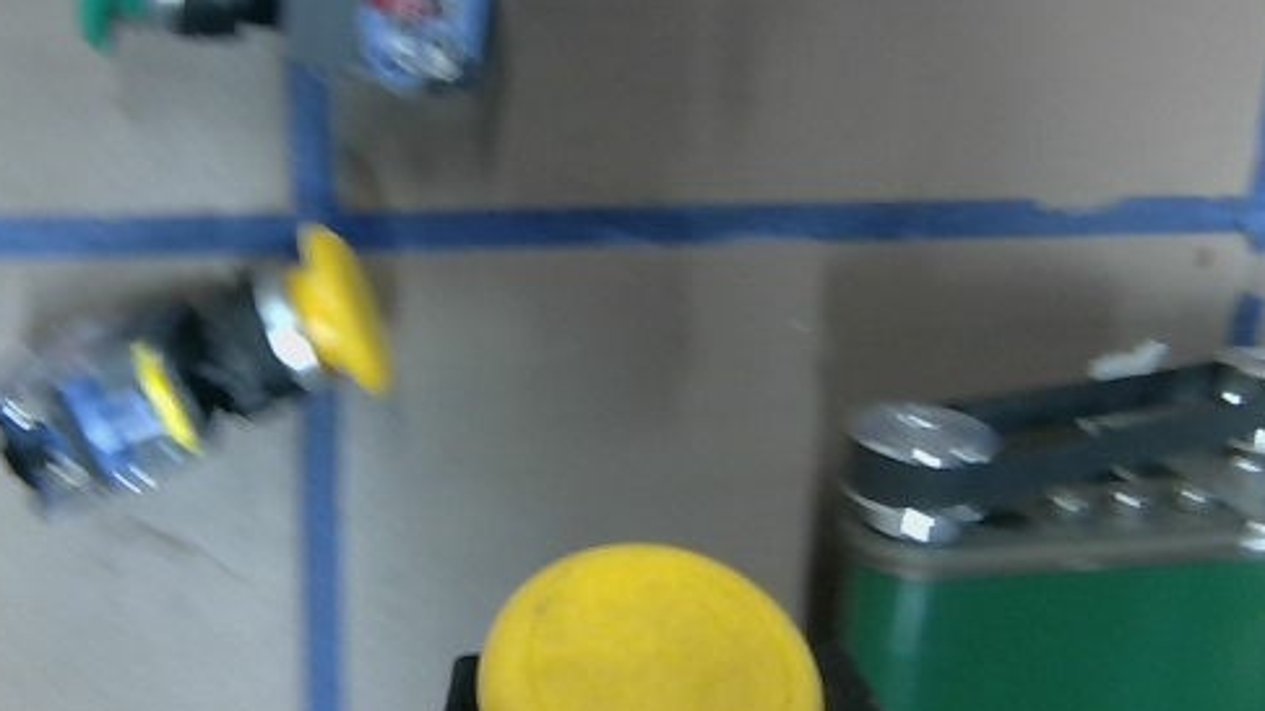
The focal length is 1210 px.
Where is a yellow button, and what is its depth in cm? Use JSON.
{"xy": [646, 688], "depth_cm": 12.9}
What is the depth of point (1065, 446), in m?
0.24
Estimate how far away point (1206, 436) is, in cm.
26.4
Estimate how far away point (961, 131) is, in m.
0.29
